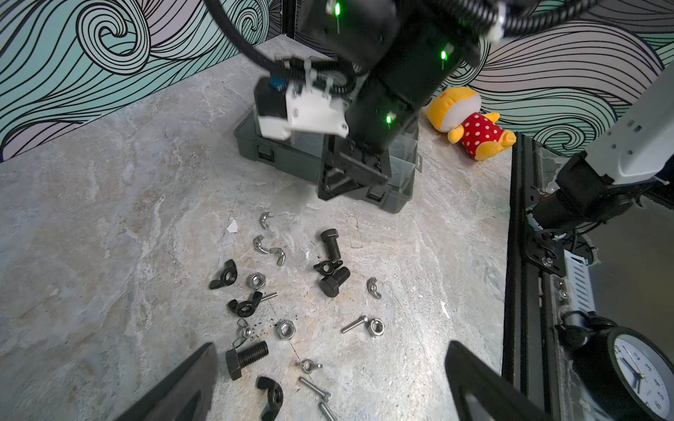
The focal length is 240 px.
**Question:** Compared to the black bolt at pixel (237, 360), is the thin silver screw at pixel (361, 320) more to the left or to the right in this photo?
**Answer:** right

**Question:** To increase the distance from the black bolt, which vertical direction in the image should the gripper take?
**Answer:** up

